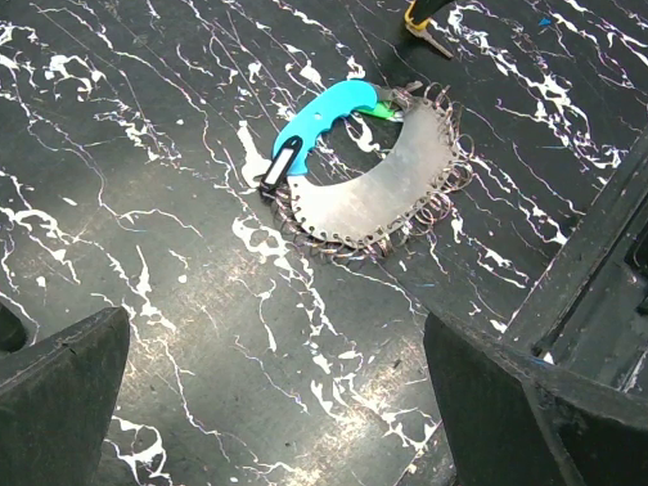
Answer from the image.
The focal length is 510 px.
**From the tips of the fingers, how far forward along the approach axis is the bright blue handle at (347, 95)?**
28.9 cm

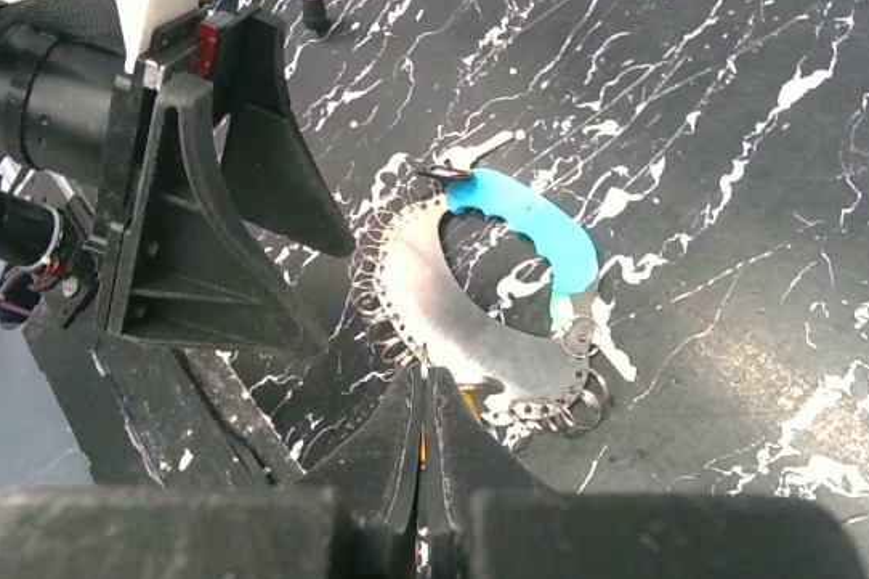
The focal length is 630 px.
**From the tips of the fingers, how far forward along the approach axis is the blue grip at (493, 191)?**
22.3 cm

